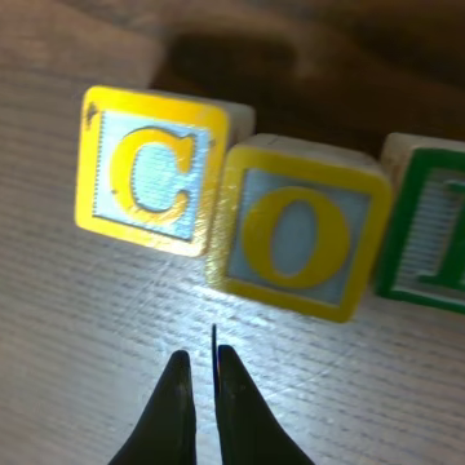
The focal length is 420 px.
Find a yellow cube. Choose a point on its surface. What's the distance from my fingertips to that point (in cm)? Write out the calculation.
Where the fingertips would meet: at (189, 384), depth ≈ 9.5 cm
Yellow cube: at (305, 198), depth ≈ 7.5 cm
Forward = object depth - fingertip depth = 7.5 - 9.5 = -2.0 cm
Right of the fingertips ≈ 2.1 cm
Down from the fingertips ≈ -4.1 cm
Total distance = √(forward² + right² + down²) = √((-2.0)² + 2.1² + (-4.1)²) = 5.0 cm
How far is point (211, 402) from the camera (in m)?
0.131
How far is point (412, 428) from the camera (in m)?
0.113
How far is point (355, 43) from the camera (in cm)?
9.2
